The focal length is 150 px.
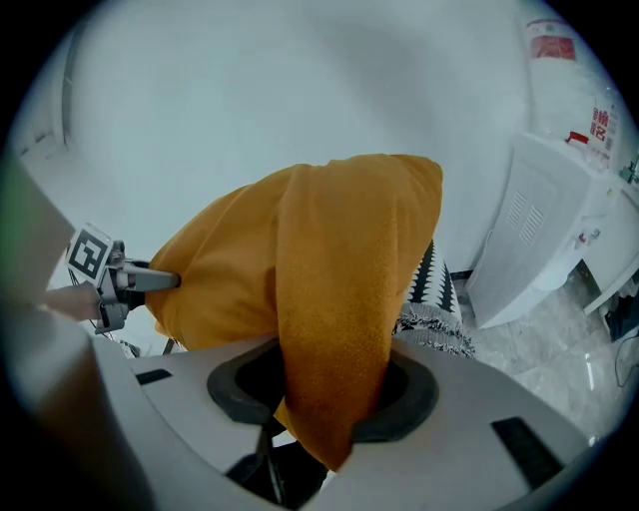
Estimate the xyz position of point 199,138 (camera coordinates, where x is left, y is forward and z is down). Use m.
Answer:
(0.480, 0.403, -0.465)

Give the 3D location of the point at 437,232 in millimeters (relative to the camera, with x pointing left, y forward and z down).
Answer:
(-486, 534, -100)

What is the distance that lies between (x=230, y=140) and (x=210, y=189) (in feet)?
0.899

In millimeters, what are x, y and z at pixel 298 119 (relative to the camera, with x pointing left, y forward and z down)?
(69, 355, -408)

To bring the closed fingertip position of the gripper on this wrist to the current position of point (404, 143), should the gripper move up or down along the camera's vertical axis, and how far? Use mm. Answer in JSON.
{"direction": "up", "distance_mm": 385}

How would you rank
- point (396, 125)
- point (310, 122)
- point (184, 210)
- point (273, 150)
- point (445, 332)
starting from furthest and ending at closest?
point (184, 210), point (273, 150), point (310, 122), point (396, 125), point (445, 332)

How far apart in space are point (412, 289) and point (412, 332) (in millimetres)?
103

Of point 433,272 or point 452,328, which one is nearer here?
point 452,328

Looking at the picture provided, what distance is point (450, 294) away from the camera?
0.921 ft

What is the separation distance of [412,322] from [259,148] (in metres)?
0.681

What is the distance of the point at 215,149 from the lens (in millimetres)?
440

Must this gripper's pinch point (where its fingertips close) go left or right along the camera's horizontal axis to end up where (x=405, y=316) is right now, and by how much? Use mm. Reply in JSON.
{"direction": "right", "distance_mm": 200}

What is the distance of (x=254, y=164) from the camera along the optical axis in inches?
18.86

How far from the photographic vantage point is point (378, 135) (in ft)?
1.156

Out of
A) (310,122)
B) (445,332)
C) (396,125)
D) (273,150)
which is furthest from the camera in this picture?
(273,150)

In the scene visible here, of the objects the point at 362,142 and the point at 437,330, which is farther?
the point at 362,142

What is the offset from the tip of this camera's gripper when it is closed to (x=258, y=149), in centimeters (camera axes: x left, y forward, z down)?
(21.2, 33.0, -42.5)

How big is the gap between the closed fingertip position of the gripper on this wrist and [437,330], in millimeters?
288

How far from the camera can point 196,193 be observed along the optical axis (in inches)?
23.84

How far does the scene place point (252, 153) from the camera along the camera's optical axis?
0.448m

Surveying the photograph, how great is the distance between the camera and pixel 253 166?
1.591 feet

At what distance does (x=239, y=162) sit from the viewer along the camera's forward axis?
1.567 ft

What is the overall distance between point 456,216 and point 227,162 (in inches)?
36.36

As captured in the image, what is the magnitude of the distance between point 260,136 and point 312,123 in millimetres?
181

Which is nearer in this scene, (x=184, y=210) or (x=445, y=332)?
(x=445, y=332)

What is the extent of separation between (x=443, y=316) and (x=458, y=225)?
18.22 inches

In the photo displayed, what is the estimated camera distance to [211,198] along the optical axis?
61.8 cm
